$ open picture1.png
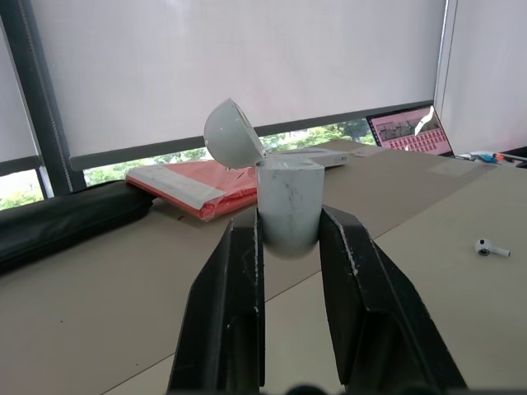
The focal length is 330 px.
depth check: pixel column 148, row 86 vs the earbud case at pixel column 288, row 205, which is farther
Pixel column 148, row 86.
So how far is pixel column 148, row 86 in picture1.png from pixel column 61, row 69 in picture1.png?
Around 158 mm.
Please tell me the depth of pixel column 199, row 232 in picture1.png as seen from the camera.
Around 401 mm.
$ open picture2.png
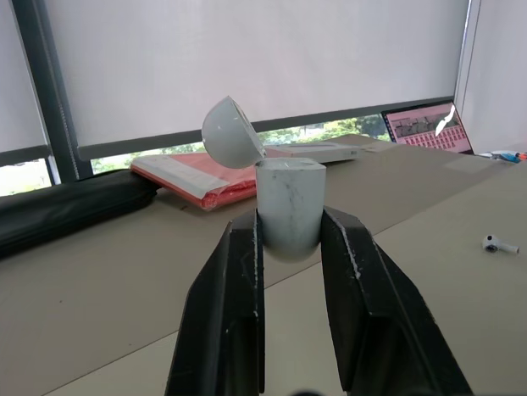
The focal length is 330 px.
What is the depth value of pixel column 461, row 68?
Around 1178 mm.
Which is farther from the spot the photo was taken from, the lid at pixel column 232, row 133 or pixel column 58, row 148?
Pixel column 58, row 148.
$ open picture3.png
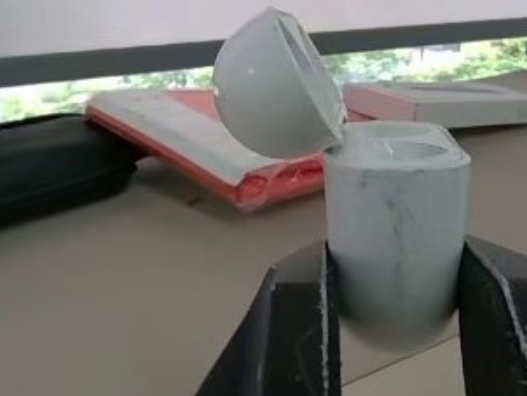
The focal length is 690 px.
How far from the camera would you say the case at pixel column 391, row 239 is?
Around 88 mm.
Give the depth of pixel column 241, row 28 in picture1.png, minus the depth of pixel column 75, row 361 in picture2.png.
544 mm.
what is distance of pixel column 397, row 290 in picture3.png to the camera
Around 90 mm.
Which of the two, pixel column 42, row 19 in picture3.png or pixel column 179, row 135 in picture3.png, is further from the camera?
Pixel column 42, row 19 in picture3.png.
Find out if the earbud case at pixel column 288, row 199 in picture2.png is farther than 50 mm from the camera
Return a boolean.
True
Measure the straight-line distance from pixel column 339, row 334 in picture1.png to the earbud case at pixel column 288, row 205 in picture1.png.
Around 34 mm.
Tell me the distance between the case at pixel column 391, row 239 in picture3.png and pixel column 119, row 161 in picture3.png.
Around 402 mm.
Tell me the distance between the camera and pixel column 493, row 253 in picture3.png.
Around 89 mm.
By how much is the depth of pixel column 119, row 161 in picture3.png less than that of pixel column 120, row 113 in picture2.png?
198 mm.
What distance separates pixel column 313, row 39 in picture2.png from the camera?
Around 854 mm.
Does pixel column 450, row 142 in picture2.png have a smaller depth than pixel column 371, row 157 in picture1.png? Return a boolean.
False
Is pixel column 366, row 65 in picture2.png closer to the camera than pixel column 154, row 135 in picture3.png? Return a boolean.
False
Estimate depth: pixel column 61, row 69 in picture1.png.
Around 591 mm.
